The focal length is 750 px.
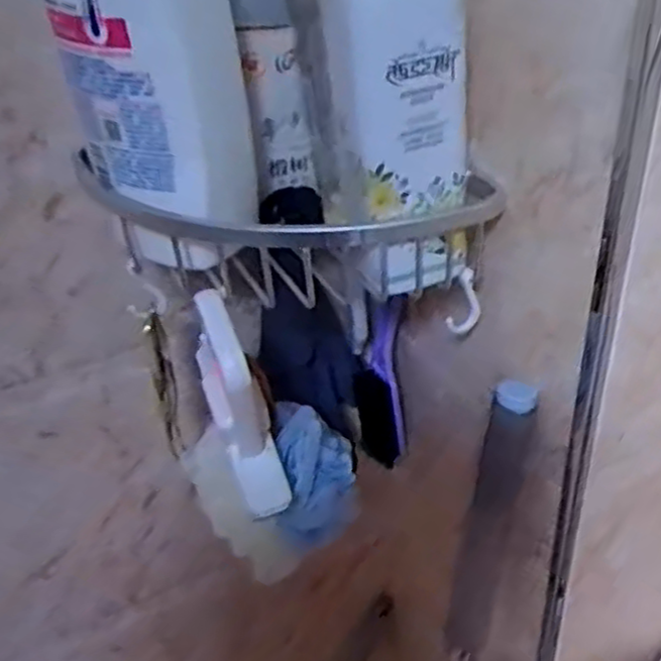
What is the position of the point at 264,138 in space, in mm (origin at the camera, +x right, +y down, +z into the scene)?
(-40, -119, 480)

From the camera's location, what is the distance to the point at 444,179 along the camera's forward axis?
1.333ft

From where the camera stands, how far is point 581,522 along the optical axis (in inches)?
18.67

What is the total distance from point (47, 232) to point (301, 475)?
0.22 m

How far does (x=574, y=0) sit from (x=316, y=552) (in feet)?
2.08

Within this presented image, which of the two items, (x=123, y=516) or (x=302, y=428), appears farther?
(x=123, y=516)

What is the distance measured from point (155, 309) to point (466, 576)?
0.29m

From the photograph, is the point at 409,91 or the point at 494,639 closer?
the point at 409,91

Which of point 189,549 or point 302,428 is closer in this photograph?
point 302,428

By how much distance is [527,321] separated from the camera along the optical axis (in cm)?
45.3

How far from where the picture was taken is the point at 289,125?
485mm

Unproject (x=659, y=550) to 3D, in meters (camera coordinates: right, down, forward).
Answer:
(0.250, 0.167, 0.544)

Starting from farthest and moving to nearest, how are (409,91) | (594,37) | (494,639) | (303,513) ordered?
(494,639)
(303,513)
(409,91)
(594,37)

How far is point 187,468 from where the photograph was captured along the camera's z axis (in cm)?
51.9

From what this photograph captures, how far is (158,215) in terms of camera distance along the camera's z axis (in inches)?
17.27

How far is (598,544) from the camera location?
1.640ft

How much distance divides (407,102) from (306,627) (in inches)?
25.99

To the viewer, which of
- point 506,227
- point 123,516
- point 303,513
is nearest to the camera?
point 506,227

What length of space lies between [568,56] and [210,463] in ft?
1.06

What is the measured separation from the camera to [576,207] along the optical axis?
0.38 m

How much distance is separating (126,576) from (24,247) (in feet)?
1.10

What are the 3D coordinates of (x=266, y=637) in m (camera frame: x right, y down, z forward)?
(-0.072, 0.345, 0.827)

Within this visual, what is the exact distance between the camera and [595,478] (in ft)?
1.49
